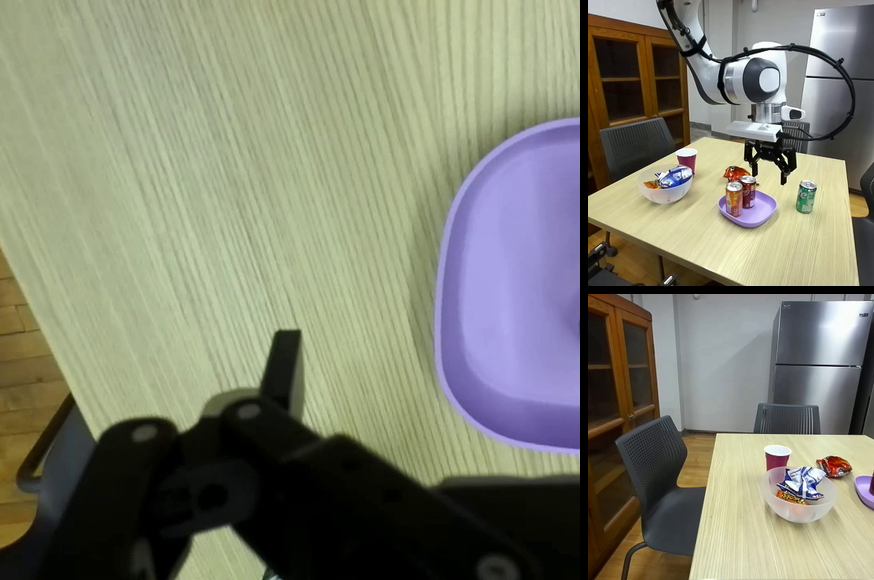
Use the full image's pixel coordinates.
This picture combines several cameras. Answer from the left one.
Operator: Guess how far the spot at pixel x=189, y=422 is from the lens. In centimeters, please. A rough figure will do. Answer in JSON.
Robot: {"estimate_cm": 40}
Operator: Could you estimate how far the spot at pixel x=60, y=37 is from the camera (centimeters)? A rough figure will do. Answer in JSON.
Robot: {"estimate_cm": 32}
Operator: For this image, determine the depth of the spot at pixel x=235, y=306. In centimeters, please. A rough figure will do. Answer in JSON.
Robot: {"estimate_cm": 36}
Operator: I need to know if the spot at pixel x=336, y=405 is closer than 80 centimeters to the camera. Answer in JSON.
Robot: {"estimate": true}
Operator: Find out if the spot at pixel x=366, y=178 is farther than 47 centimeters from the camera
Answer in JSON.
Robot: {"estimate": false}
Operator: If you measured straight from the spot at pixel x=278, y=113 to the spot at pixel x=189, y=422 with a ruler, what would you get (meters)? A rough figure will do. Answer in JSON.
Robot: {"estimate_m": 0.21}
